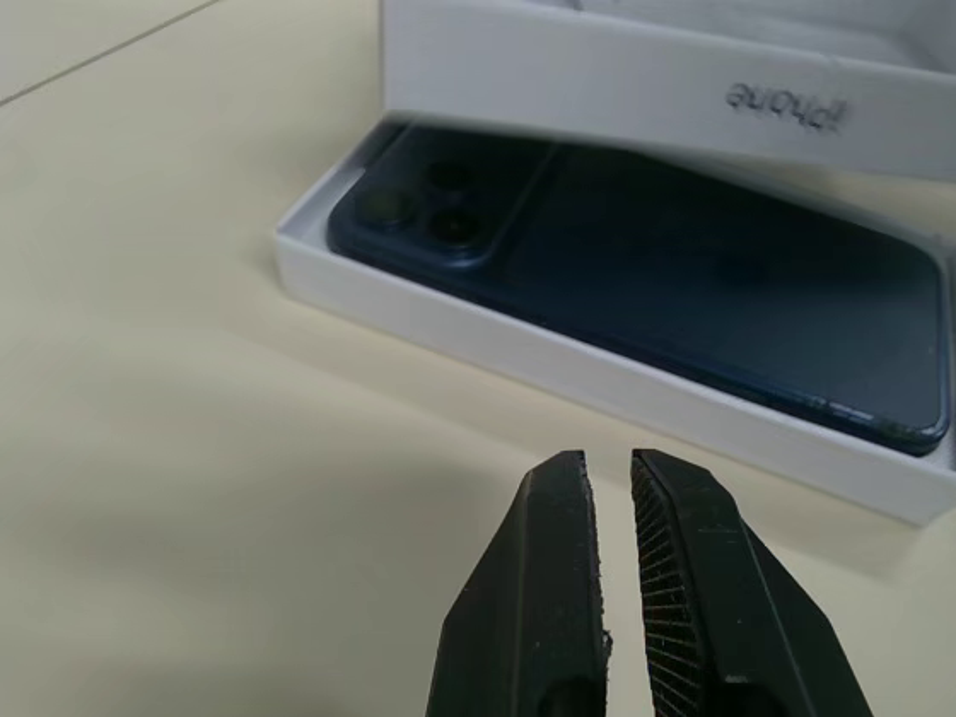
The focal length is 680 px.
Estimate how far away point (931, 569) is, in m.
0.15
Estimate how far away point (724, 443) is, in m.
0.16
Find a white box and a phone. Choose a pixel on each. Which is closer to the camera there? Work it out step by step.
White box: pixel (707, 86), depth ≈ 13.1 cm
Phone: pixel (506, 246), depth ≈ 17.4 cm
Compare the depths: 13.1 < 17.4
Answer: white box
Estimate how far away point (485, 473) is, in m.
0.15
